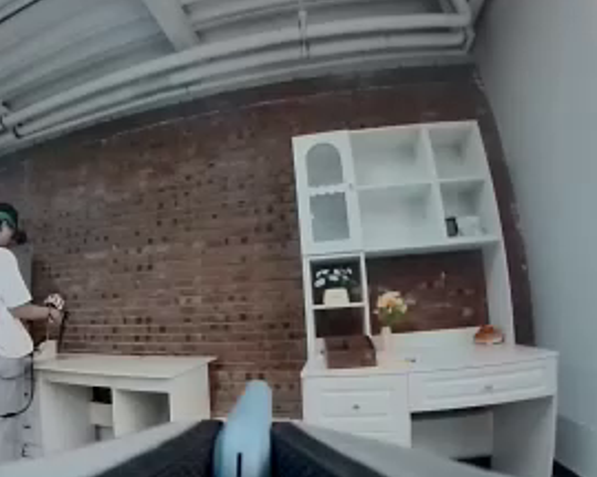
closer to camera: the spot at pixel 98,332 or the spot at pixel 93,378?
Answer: the spot at pixel 93,378
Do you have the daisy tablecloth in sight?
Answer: no
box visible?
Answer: yes
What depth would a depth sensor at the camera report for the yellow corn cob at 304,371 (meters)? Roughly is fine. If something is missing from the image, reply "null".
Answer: null
